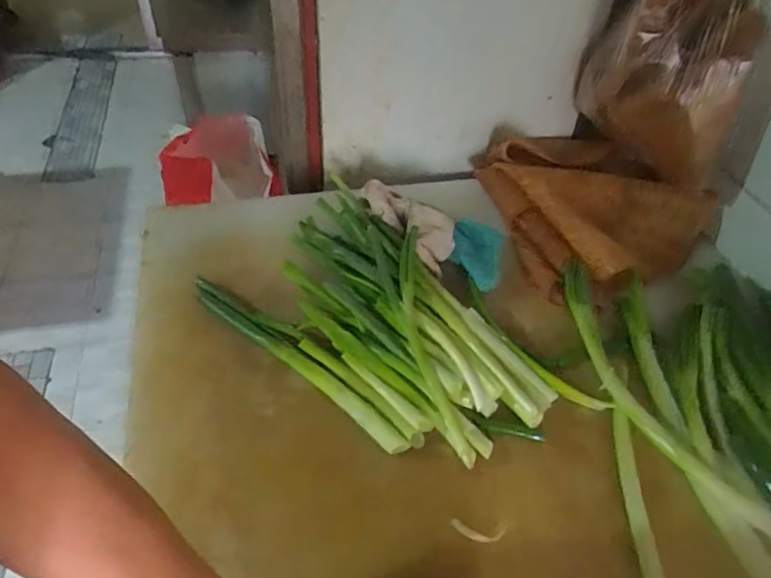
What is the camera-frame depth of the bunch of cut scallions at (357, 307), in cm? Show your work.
Edge pixels: (295, 238), (535, 432)
True size across the view ≈ 35.6 cm
Apparent size = √((535 − 295)² + (432 − 238)²) = 309 px
Focal length ≈ 570 px
Distance from the camera = focal length × true size ÷ apparent size = 570 × 35.6 ÷ 309 = 65.7 cm
